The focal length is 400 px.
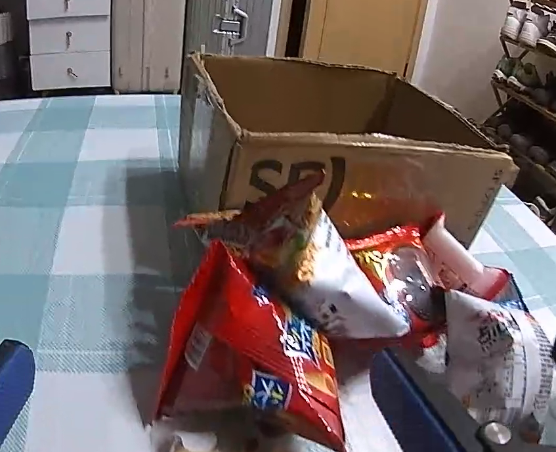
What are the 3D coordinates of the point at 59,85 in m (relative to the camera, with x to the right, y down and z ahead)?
(-0.944, -0.636, 1.529)

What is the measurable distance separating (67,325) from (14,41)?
1866mm

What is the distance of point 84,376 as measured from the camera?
180mm

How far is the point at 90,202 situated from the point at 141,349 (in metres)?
0.151

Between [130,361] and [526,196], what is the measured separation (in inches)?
73.78

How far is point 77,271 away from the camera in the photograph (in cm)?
23.8

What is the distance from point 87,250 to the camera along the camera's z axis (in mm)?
257

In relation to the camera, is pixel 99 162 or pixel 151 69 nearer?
pixel 99 162

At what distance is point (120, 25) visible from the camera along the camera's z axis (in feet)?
4.807

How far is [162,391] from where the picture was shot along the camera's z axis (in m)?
0.166

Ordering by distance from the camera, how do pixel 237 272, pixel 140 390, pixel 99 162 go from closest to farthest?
1. pixel 237 272
2. pixel 140 390
3. pixel 99 162

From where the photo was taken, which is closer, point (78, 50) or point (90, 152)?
point (90, 152)

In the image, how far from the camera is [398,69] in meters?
2.646

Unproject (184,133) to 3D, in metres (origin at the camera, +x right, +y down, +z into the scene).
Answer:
(-0.077, -0.078, 0.325)

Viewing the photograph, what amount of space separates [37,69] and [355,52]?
1840 millimetres

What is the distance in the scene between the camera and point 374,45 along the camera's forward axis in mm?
2423

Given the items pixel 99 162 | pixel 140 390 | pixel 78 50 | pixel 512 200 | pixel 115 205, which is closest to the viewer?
pixel 140 390

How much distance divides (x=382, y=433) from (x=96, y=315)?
174mm

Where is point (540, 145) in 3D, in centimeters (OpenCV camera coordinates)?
(120.9, -35.4, 152.7)

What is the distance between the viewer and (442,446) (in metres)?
0.072

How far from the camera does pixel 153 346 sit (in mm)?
207

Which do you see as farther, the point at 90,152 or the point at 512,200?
the point at 512,200

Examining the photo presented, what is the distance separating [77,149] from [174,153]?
101 millimetres
